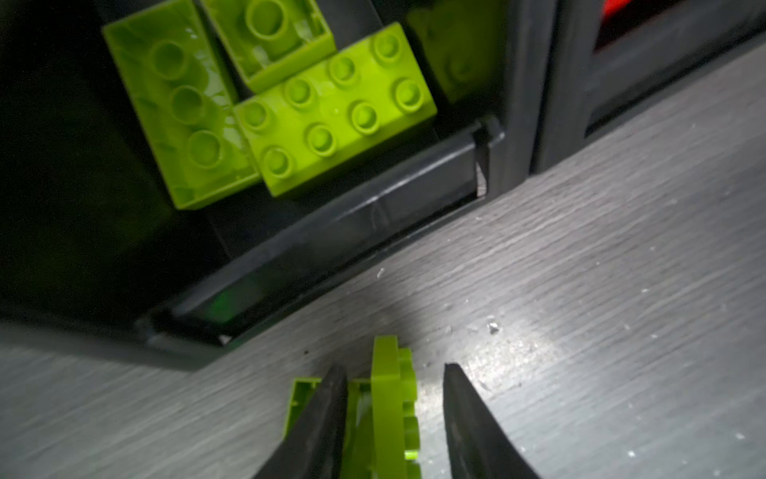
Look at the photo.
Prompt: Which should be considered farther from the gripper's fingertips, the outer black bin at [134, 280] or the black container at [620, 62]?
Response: black container

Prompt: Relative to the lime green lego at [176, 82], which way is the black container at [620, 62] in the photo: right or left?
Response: right

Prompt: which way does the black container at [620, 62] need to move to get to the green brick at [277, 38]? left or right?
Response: left

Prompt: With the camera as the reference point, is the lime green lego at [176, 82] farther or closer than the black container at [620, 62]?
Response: farther

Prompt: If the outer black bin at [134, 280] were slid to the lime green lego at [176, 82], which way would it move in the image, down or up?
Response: up

